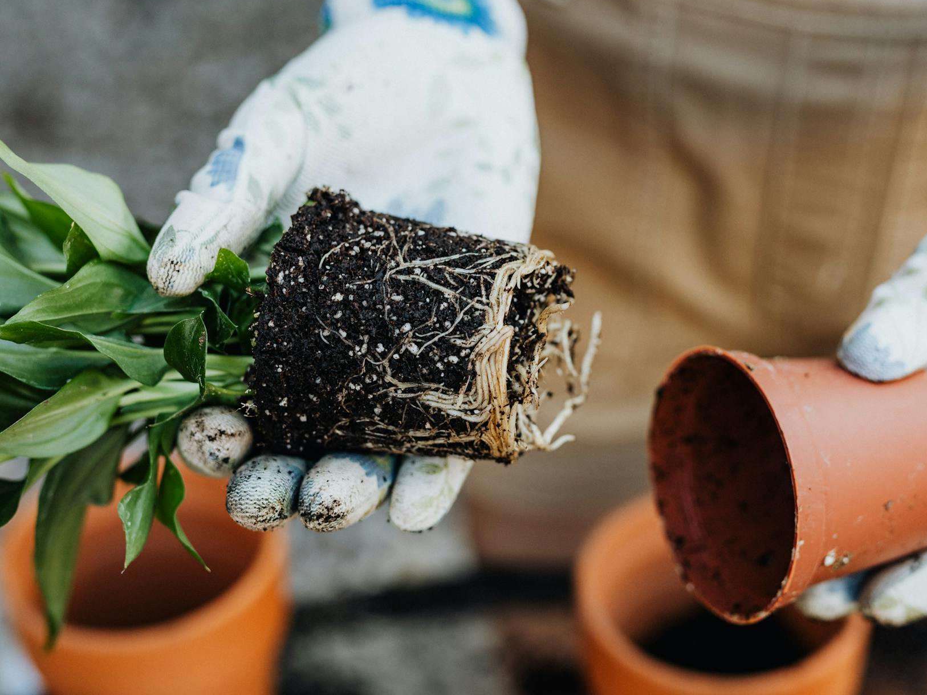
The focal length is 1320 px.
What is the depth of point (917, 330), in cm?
39.3
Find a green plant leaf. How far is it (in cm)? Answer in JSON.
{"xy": [69, 518], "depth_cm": 42.1}
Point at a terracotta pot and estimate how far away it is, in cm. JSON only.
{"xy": [798, 474], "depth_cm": 37.1}
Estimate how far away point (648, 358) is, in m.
0.57
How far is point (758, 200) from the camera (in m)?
0.51
